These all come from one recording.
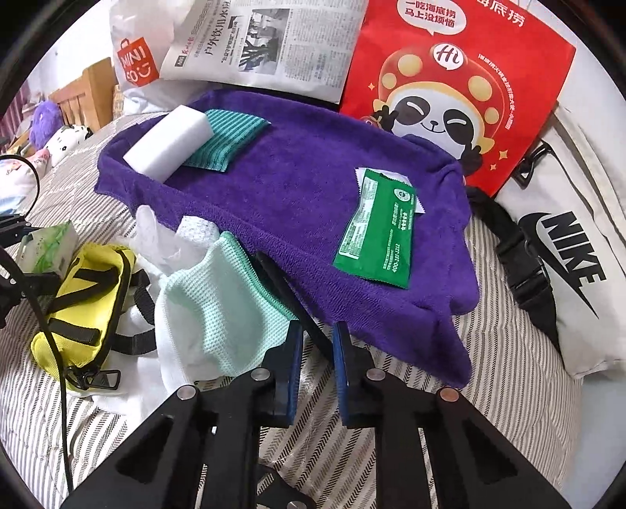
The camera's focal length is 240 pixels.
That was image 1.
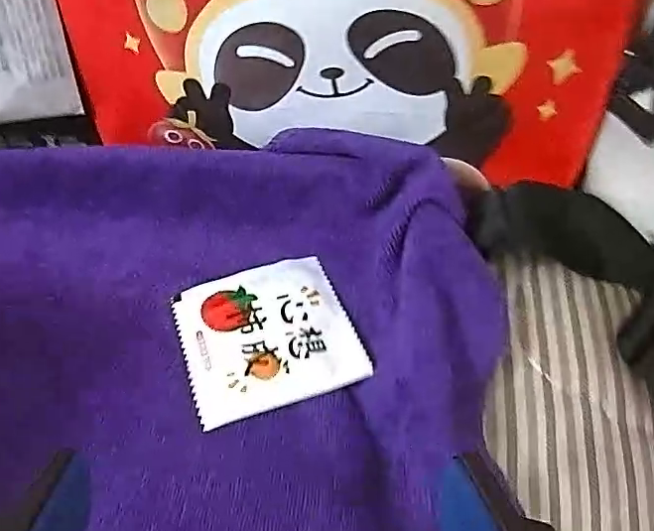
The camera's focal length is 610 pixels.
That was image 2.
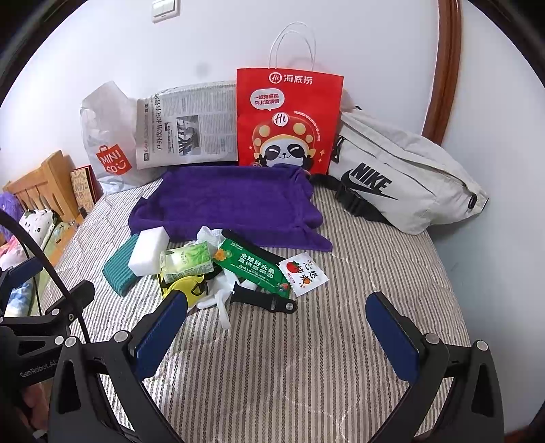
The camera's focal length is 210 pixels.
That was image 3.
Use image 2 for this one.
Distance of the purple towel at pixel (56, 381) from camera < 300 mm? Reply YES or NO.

YES

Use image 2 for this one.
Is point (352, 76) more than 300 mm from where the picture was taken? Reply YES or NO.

NO

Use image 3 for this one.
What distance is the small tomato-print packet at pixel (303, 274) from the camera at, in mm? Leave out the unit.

323

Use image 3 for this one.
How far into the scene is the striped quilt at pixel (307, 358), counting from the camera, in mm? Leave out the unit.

235

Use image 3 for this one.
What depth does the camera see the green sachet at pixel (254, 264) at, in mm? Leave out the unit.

316

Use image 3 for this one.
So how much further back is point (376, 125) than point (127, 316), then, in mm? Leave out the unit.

125

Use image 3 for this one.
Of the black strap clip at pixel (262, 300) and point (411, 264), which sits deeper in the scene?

point (411, 264)

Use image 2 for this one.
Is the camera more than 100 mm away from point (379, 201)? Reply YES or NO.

YES

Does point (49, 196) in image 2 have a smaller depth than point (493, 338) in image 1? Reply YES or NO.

NO

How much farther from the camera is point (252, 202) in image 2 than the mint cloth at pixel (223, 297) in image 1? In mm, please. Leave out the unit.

142

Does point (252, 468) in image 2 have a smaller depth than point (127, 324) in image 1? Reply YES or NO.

NO

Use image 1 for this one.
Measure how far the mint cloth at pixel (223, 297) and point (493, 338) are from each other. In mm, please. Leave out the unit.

207

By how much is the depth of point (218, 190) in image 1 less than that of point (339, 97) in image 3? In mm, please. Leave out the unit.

186

